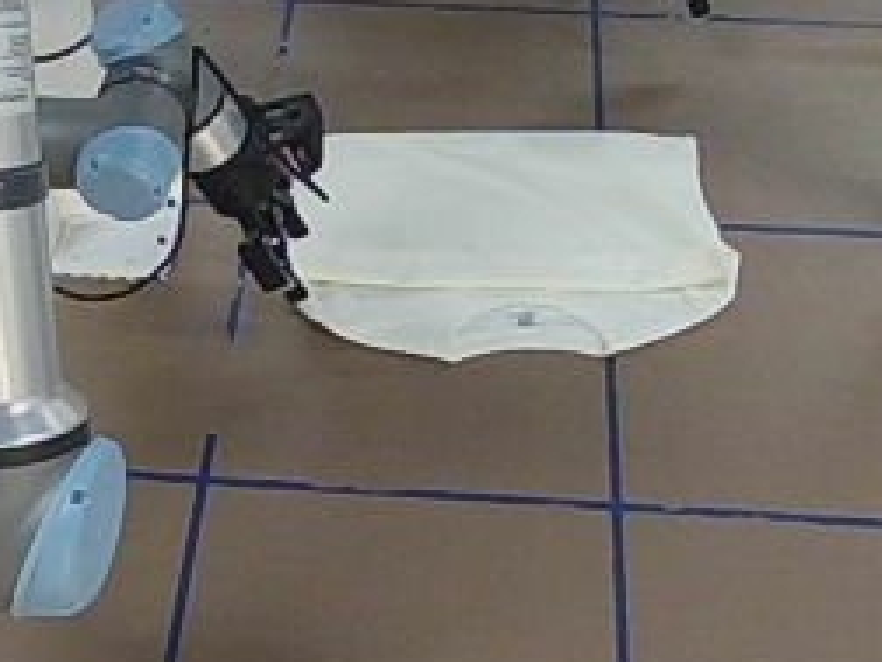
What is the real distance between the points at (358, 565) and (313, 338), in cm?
29.0
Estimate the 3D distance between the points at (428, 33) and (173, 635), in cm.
93.0
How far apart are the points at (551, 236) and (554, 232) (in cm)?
0.6
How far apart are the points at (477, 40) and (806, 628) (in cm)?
90.7
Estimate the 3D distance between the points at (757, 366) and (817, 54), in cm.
54.8
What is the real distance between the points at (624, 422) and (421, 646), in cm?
33.3
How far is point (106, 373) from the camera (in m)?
1.33
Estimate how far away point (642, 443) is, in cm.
128.0
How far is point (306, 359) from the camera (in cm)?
134.4
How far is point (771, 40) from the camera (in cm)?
165.6
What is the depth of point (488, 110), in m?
1.58
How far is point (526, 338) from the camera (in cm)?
135.3
